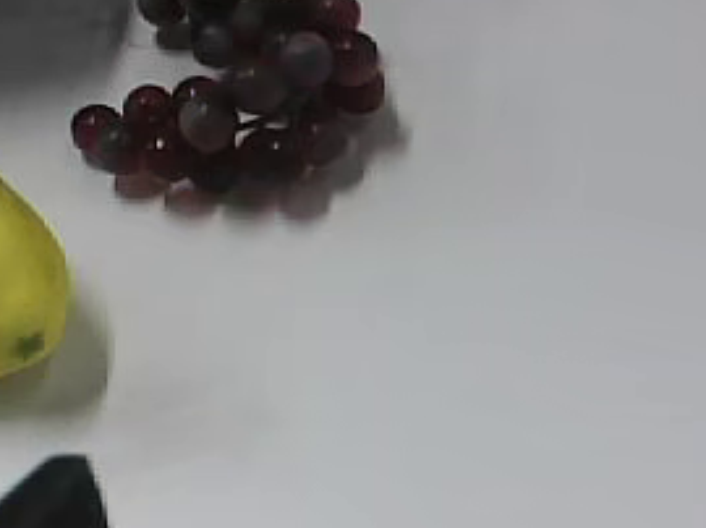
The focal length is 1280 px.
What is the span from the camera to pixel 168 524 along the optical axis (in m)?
0.366

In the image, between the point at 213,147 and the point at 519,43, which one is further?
the point at 519,43

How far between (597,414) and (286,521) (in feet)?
0.317

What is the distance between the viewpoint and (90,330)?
40.7 centimetres

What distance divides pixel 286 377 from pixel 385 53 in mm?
145

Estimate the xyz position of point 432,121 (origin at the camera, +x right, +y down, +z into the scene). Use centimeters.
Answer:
(2.8, -5.1, 45.5)

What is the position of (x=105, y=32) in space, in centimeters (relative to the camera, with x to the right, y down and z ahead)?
(-9.1, -8.6, 48.8)

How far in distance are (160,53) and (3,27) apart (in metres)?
0.062

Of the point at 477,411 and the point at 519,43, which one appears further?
the point at 519,43

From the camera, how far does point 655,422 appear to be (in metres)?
0.374

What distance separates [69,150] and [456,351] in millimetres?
158

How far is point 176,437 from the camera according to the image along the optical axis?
1.255 ft

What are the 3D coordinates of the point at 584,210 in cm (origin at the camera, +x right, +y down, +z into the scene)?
(7.7, -1.8, 42.5)

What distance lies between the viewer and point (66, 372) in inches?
15.68

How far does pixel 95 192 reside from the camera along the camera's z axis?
17.49 inches

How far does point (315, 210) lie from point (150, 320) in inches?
2.62

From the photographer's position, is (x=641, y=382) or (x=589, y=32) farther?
(x=589, y=32)

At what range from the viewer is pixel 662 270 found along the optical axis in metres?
0.407

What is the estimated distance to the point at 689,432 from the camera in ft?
1.217

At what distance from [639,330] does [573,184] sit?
2.47 inches

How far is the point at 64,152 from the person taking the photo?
45.6 centimetres
